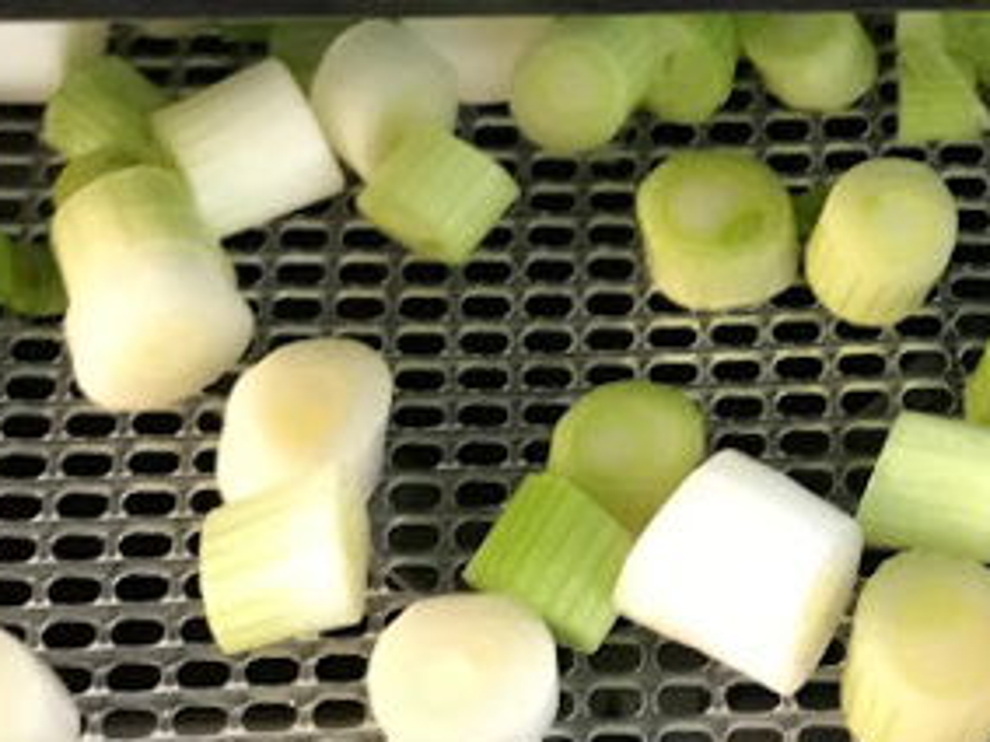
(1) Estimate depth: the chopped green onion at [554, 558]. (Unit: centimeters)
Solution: approx. 23.5 centimetres
